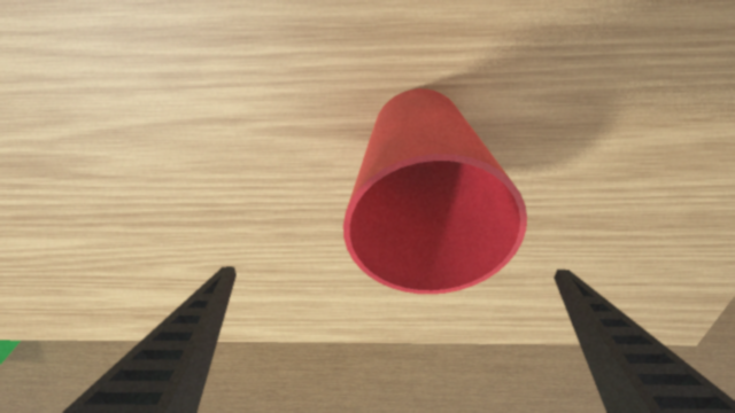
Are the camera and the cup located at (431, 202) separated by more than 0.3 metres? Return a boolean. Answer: False
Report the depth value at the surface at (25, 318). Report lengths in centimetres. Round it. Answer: Around 40 centimetres.
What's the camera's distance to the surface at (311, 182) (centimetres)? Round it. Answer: Around 30 centimetres.
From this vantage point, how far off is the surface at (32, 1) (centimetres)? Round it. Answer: Around 23 centimetres.
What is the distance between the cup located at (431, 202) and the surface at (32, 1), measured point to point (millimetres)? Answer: Around 257 millimetres.
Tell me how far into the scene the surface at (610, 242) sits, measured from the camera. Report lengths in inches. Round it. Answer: Around 13 inches.
